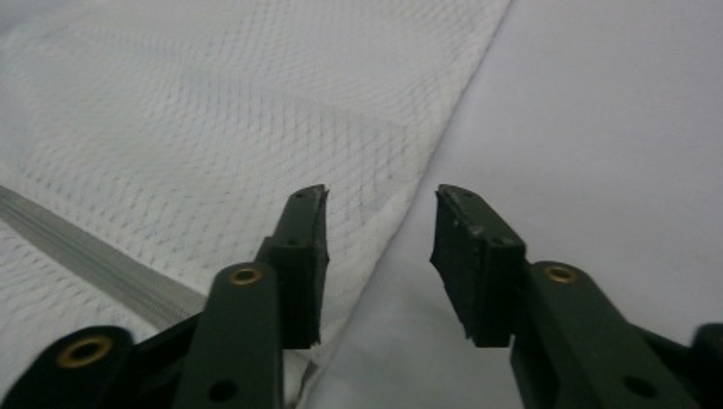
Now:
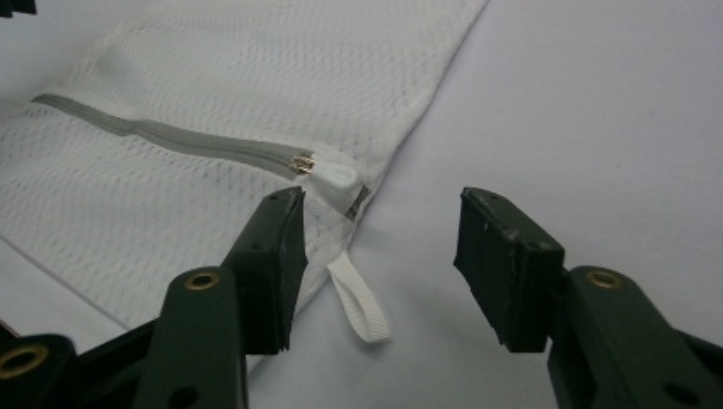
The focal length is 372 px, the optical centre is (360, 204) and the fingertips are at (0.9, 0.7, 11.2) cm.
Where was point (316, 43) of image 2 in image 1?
[265, 92]
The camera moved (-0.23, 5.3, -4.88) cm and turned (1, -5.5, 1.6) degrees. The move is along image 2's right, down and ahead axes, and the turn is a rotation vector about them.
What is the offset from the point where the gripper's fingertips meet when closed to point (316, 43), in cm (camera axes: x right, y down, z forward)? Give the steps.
Same point in image 1: (265, 92)
Lens distortion: small
With the camera's turn undone = (265, 92) rotated by (-1, 5.5, -1.6) degrees = (300, 103)
Shift in y = 103 − 43 = 60 px
Pixels from centre = 103 − 204 = -101 px
Depth = (focal length × move down − pixels from centre × move ahead) ÷ shift = (372 × 5.3 − (-101) × (-4.88)) ÷ 60 = (1971.6 − 492.88) ÷ 60 = 1478.72 ÷ 60 = 24.6 cm
Right of the camera = (x − centre x) × depth ÷ focal length = (316 − 360) × 24.6 ÷ 372 = -2.9 cm
Down from the camera = (y − centre y) × depth ÷ focal length = (43 − 204) × 24.6 ÷ 372 = -10.6 cm
From the fingertips = (right, down, depth) − fingertips = (-2.9, -10.6, 24.6) − (0.9, 0.7, 11.2) = (-3.8, -11.3, 13.4) cm
Between the fingers? no
